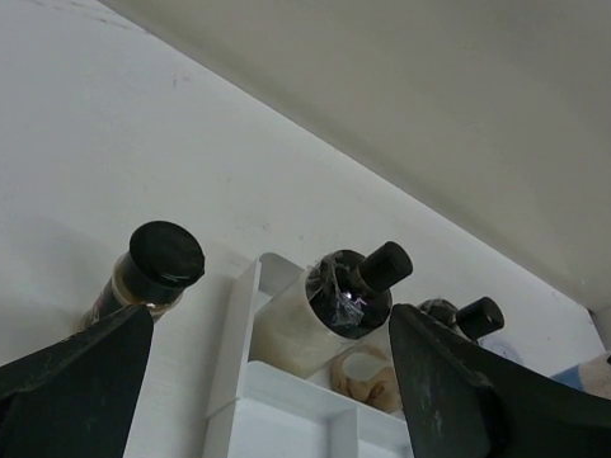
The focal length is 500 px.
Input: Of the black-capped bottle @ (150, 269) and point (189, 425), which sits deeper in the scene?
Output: point (189, 425)
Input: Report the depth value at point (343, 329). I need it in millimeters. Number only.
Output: 311
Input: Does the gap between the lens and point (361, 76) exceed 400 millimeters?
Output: yes
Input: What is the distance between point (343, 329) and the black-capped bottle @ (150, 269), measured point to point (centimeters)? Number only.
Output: 13.0
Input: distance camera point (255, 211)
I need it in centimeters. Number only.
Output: 48.9
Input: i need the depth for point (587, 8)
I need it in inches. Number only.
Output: 22.3
